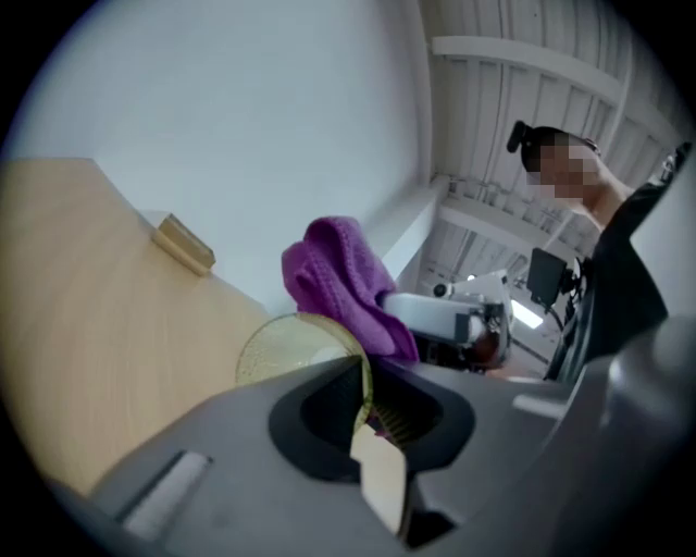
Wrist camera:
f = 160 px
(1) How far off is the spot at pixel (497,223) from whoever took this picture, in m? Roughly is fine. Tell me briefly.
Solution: The spot at pixel (497,223) sits 1.33 meters from the camera.
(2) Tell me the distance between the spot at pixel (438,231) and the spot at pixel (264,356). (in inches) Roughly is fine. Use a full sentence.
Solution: Between the spot at pixel (438,231) and the spot at pixel (264,356), the distance is 105 inches.
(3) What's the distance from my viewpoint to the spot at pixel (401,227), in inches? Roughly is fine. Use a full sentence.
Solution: From the viewpoint of this photo, the spot at pixel (401,227) is 51 inches away.
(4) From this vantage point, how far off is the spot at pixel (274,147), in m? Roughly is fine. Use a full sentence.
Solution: In camera coordinates, the spot at pixel (274,147) has a depth of 0.53 meters.
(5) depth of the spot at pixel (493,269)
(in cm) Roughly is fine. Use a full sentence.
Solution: The spot at pixel (493,269) appears at a camera distance of 203 centimeters.
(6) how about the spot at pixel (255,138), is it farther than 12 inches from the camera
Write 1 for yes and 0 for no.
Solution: 1
